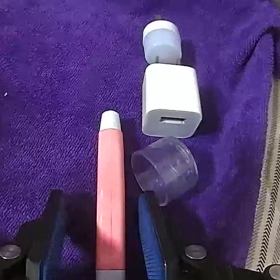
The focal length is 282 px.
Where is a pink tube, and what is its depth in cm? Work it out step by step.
Pixel: (110, 200)
Edges: (96, 206), (125, 206)
Size in the image = 125 - 96 = 29 px
Physical size ≈ 1.2 cm
Depth = focal length × physical size / size in the image = 282 × 1.2 / 29 = 11.7 cm
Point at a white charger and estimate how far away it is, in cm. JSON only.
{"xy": [169, 100], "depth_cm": 12.5}
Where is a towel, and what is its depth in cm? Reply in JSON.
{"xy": [28, 90], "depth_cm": 16.1}
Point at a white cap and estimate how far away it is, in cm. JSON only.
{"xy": [160, 41], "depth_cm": 15.2}
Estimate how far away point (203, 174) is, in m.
0.133
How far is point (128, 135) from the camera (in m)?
0.145
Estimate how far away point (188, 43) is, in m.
0.174
